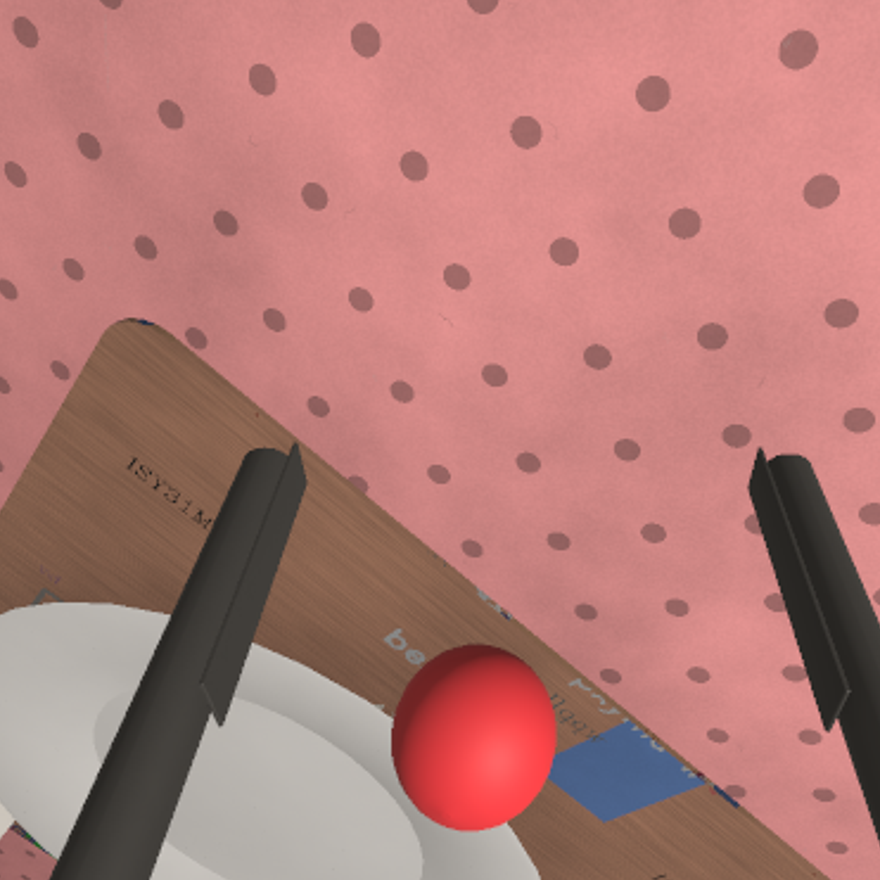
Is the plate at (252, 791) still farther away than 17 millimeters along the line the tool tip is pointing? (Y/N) Y.
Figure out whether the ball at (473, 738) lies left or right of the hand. Left.
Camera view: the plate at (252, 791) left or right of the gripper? Left.
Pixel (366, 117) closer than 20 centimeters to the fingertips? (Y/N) Y.
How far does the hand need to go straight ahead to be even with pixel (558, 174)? 0.048 meters.
